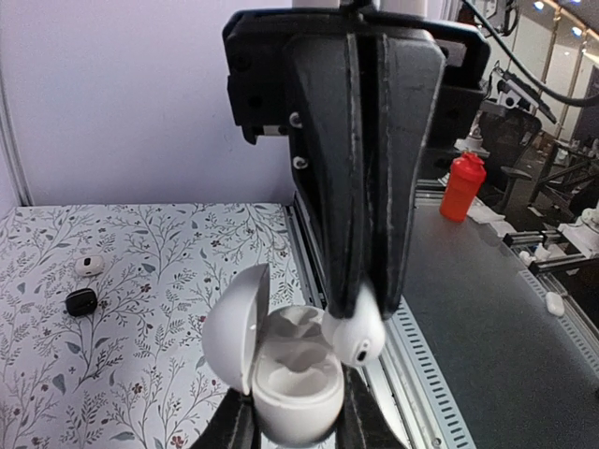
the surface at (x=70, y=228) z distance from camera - 56.2 cm.
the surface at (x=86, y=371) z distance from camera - 32.6 cm.
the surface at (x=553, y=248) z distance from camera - 68.7 cm.
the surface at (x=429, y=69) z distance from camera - 7.9 cm.
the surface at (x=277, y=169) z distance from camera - 72.5 cm.
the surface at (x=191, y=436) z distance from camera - 29.0 cm.
